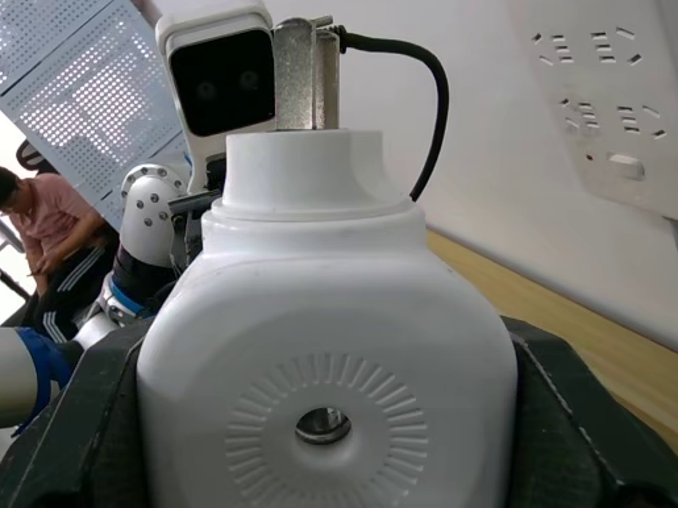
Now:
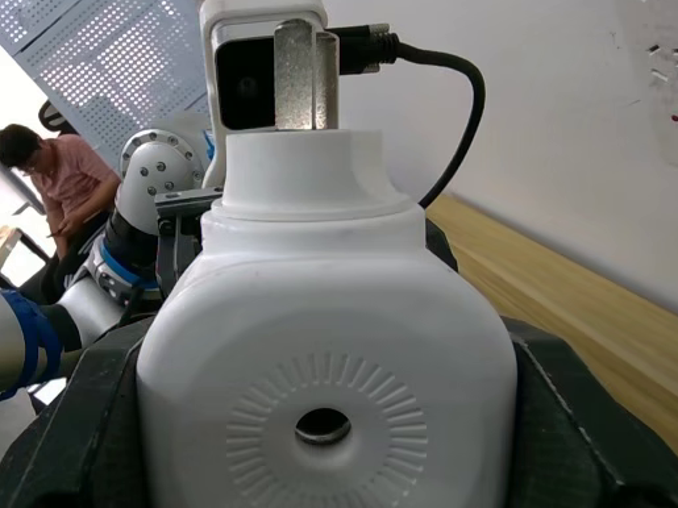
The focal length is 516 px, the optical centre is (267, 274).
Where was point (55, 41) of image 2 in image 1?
[35, 85]
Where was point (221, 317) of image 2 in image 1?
moved
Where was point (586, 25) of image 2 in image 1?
[516, 77]
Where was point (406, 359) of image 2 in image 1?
moved
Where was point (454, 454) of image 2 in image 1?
moved
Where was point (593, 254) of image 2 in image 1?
[545, 274]
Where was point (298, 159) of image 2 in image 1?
moved
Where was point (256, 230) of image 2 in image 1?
moved
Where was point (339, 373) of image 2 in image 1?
moved
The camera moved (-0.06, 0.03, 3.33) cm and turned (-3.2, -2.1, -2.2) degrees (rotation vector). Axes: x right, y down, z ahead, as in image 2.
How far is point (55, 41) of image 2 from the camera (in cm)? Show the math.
In image 1: (35, 85)
Lens distortion: small
Without the rotation = (35, 85) rotated by (3.2, 2.1, 2.2) degrees = (60, 46)
Parallax in x = 60 - 55 = 5 px, too small to triangulate
Depth by eye ≈ 128.6 cm
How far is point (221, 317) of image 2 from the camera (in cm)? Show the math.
In image 1: it moved, so can't triangulate
Depth by eye ≈ 7.0 cm
